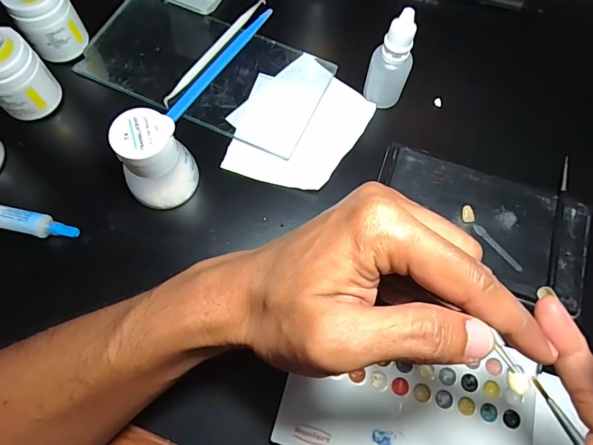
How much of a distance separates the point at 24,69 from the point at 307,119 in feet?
0.674

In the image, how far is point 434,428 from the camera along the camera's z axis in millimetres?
246

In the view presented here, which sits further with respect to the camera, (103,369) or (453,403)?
(453,403)

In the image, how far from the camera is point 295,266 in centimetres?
16.9

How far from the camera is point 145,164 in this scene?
0.255m

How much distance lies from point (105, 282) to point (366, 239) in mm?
228

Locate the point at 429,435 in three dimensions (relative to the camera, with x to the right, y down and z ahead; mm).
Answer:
(81, 128, 245)

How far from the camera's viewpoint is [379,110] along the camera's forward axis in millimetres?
337

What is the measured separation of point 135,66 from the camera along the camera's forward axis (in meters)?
0.339

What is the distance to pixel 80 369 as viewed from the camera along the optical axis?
18.4cm

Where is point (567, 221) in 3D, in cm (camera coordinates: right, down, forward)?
(19.4, 0.0, 29.2)

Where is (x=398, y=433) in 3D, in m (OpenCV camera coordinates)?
(0.062, 0.127, 0.244)

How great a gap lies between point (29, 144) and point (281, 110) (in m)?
0.203

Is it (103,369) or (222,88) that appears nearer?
(103,369)

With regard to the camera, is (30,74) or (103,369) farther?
(30,74)

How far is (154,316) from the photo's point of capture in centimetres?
18.7

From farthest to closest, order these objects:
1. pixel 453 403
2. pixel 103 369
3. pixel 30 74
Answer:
pixel 30 74, pixel 453 403, pixel 103 369

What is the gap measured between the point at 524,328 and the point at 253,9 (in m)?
0.331

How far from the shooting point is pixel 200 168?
0.310 m

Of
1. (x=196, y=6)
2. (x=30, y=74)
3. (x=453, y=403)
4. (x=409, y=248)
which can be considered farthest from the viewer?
(x=196, y=6)

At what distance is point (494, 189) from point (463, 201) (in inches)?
1.16

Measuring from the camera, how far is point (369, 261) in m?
0.159

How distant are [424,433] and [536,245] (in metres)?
0.149
